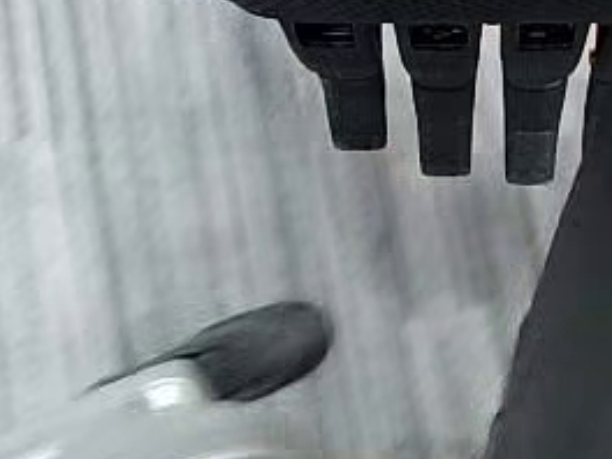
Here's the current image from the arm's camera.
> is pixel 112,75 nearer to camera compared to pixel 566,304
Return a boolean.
false
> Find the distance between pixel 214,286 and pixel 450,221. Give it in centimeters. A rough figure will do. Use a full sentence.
A string stretched from pixel 214,286 to pixel 450,221 would measure 20 centimeters.
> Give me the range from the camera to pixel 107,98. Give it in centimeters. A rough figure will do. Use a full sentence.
The depth at pixel 107,98 is 61 centimeters.
